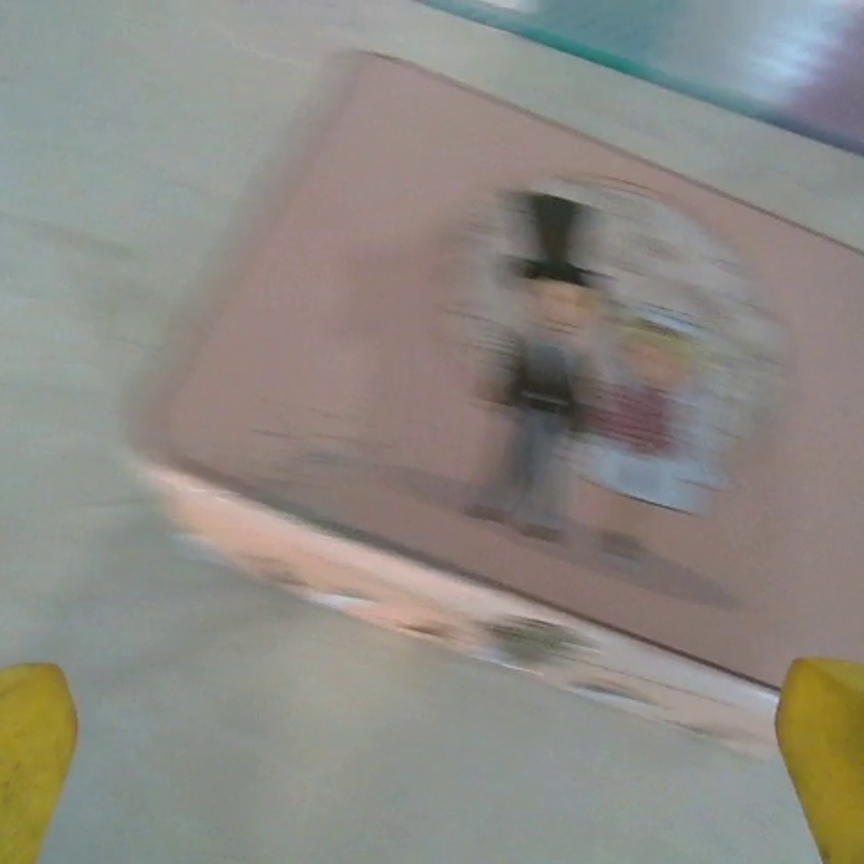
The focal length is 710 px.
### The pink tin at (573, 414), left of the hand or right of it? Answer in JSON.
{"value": "right"}

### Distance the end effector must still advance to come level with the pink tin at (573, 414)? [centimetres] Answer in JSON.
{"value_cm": 12.2}

